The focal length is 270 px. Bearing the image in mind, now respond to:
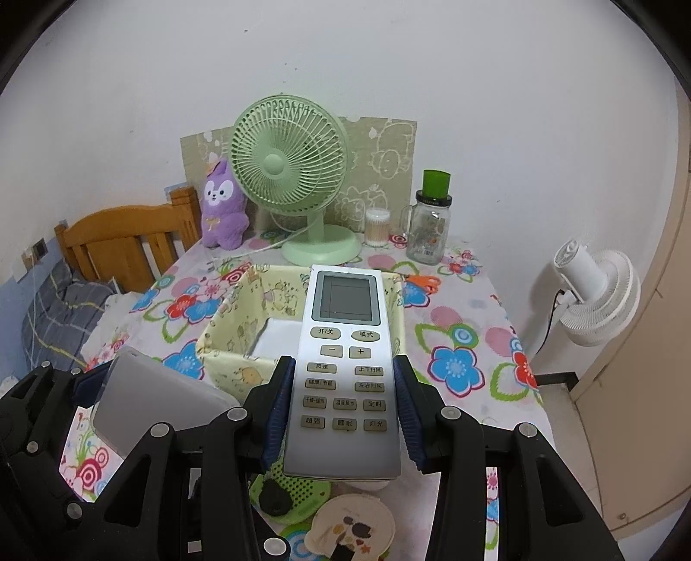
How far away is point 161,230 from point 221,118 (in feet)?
1.246

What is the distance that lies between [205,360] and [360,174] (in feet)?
1.688

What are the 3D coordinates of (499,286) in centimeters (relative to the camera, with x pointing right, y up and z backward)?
(46.8, 2.8, -70.1)

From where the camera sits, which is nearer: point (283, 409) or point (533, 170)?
point (283, 409)

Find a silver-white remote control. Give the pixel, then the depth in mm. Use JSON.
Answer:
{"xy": [343, 371], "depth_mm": 110}

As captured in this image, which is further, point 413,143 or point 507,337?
point 413,143

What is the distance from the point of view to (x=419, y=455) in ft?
0.224

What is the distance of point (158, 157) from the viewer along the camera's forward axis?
0.547 m

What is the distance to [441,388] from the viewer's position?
0.978 feet

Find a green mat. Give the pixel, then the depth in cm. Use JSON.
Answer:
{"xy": [294, 496], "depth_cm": 19.3}

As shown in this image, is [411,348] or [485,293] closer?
[411,348]

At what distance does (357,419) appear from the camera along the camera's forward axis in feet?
0.311

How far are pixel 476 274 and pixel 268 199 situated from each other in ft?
1.394

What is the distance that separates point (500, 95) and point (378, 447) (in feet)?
2.253

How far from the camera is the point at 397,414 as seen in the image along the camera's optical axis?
0.097 metres

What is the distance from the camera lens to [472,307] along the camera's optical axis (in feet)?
1.369

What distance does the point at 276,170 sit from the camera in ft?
1.204

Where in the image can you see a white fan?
(592,294)

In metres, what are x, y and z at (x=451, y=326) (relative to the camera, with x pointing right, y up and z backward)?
(0.166, -0.047, -0.384)

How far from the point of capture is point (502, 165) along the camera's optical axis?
499mm
